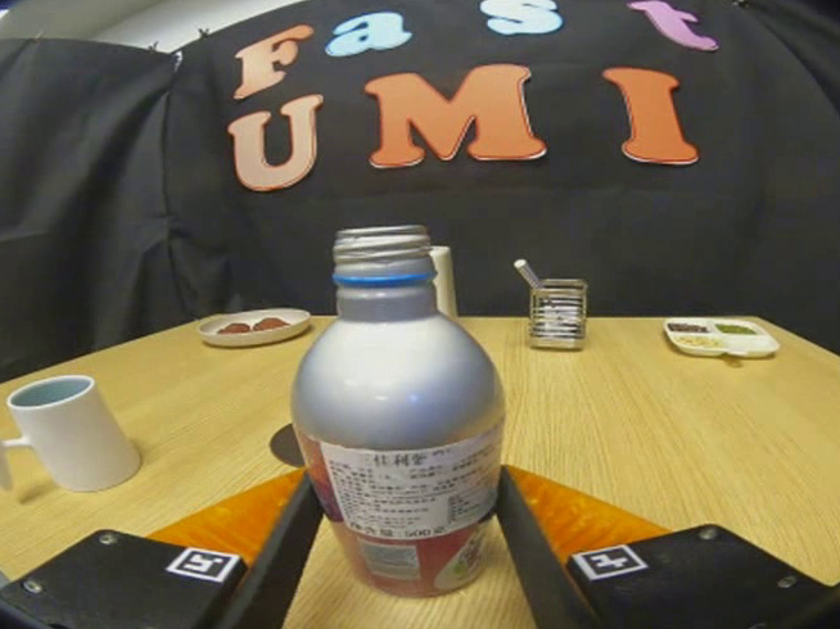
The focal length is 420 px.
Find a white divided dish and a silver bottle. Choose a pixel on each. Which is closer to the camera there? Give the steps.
White divided dish: at (721, 338), depth ≈ 45.5 cm
Silver bottle: at (400, 389), depth ≈ 10.3 cm
Comparison: 10.3 < 45.5
Closer to the camera: silver bottle
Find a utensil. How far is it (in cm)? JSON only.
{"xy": [558, 312], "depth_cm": 53.0}
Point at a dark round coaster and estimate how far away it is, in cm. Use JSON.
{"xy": [284, 447], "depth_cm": 33.2}
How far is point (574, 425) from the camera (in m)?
0.32
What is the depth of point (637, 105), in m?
0.60
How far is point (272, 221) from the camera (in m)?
0.99
